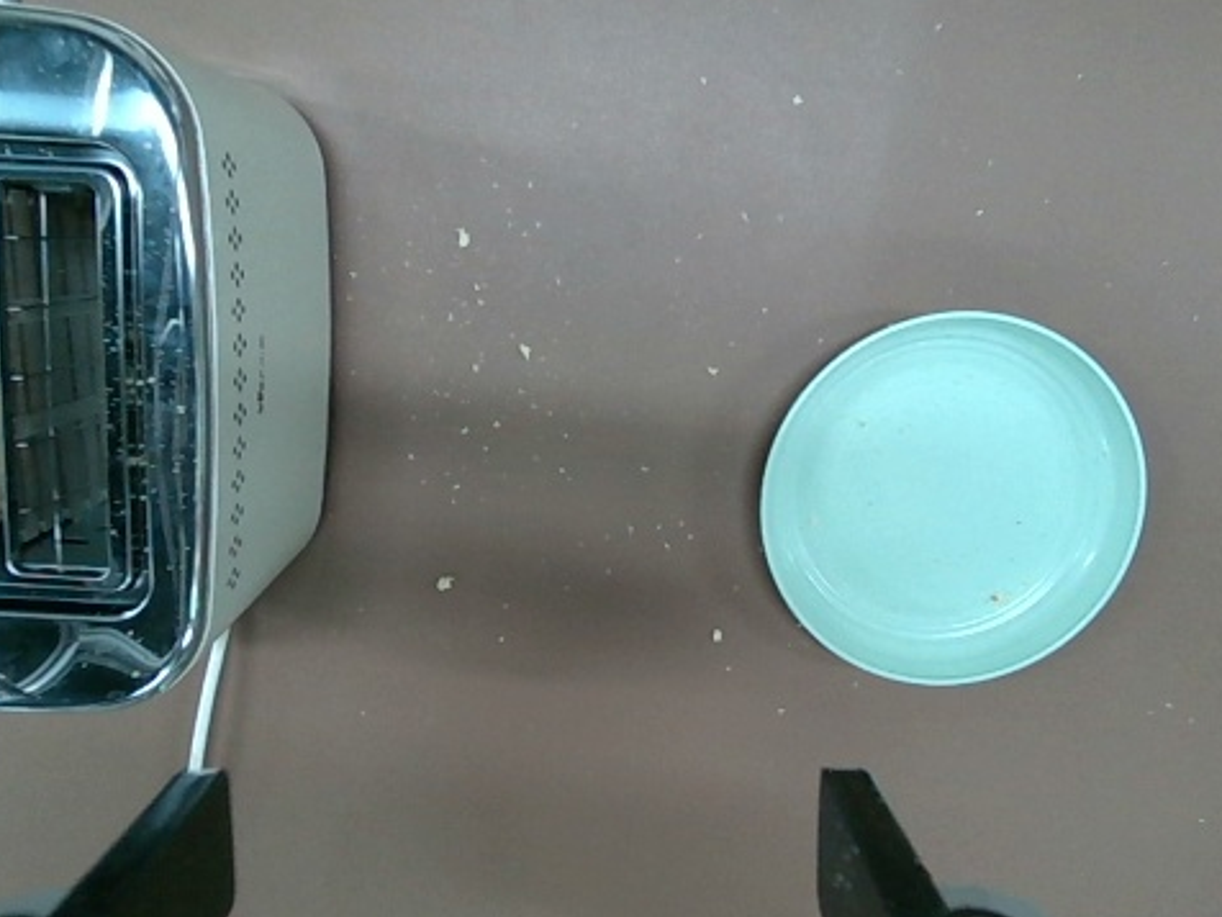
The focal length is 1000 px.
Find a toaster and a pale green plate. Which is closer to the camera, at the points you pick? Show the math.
Toaster: pixel (129, 196), depth ~ 32.8 cm
Pale green plate: pixel (956, 473), depth ~ 52.4 cm
Depths: 32.8 < 52.4
Closer: toaster
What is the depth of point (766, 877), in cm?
57.5
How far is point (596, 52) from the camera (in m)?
0.491
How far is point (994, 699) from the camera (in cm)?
55.4
